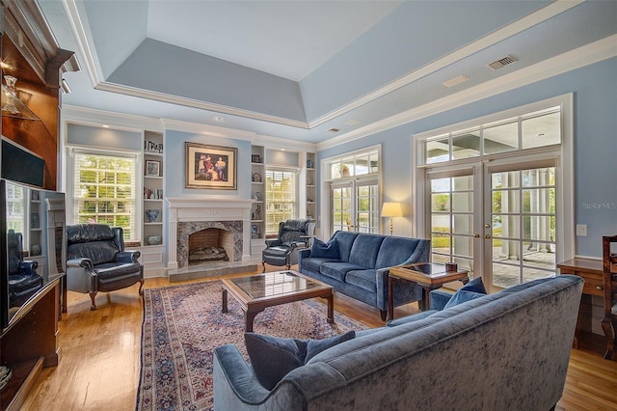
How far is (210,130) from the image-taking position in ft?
18.1

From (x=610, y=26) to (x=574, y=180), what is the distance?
4.52 ft

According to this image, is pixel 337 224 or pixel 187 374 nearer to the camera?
pixel 187 374

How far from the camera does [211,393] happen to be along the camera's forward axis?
6.27 ft

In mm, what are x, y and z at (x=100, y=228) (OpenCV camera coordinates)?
(-3078, 336, 4188)

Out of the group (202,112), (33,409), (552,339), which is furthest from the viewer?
(202,112)

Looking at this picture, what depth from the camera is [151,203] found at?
530 centimetres

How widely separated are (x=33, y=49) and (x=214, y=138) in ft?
11.7

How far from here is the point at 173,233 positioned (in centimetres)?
517

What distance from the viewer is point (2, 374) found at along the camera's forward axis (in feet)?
5.85

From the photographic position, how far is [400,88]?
12.4 ft

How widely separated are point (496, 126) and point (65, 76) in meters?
5.56

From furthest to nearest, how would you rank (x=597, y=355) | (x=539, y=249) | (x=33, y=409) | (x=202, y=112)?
(x=202, y=112), (x=539, y=249), (x=597, y=355), (x=33, y=409)

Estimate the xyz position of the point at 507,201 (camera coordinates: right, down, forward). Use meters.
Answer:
(2.53, -0.06, 3.59)

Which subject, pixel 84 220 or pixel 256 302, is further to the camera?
pixel 84 220

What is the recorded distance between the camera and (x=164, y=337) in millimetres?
2697

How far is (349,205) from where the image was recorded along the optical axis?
6.18 meters

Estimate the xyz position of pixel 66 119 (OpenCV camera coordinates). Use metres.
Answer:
(-3.90, -1.39, 4.55)

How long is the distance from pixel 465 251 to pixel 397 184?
1.49 metres

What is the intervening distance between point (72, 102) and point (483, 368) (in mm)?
5856

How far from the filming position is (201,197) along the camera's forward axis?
5500 millimetres

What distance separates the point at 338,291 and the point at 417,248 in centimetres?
115
